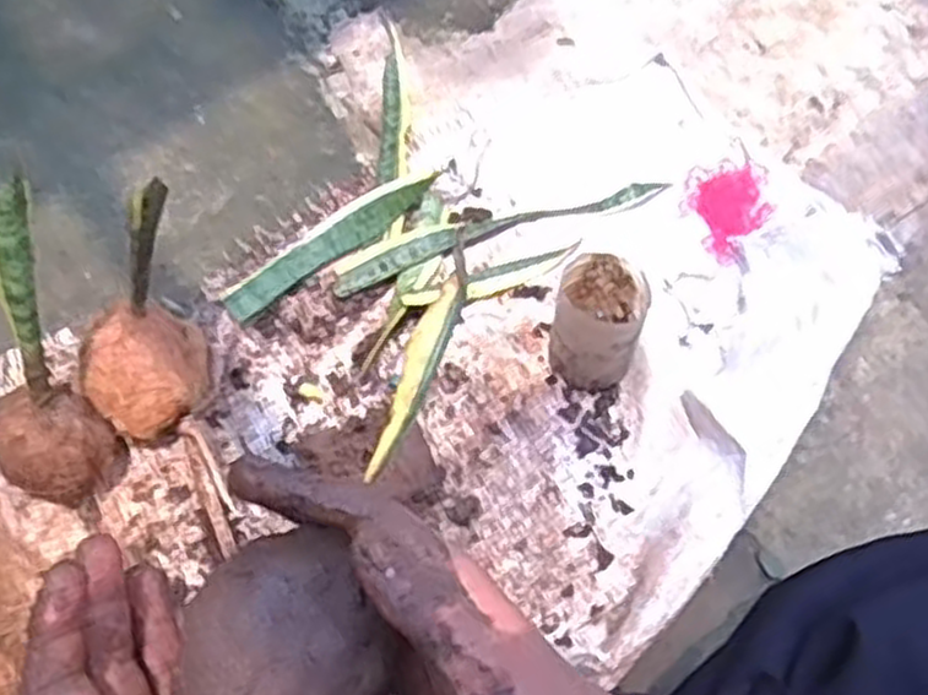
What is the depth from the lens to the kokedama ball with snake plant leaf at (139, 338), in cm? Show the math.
Opposite edges: (133, 194), (192, 412)
Actual size across the line of sight ≈ 16.4 cm
Size in pixels = √((192 - 133)² + (412 - 194)²) = 226 px
Focal length ≈ 940 px
Distance = focal length × actual size / size in pixels = 940 × 16.4 / 226 = 68.2 cm
